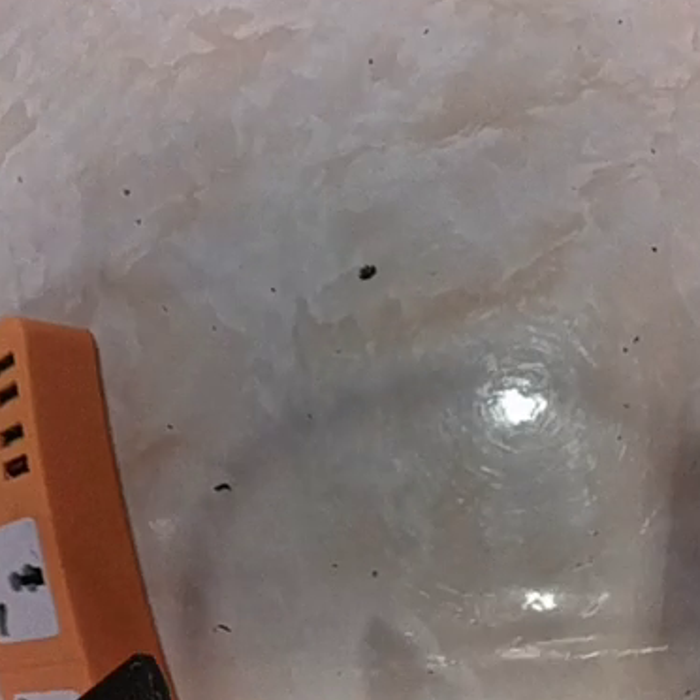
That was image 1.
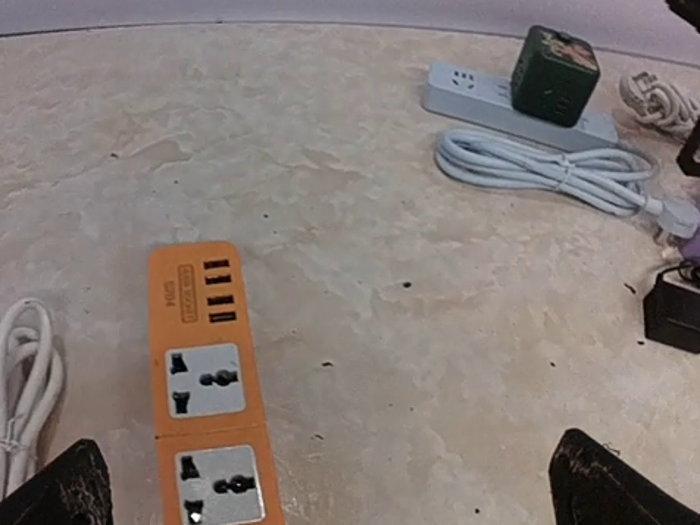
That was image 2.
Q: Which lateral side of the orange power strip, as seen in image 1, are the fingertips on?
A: right
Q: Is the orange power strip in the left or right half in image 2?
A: left
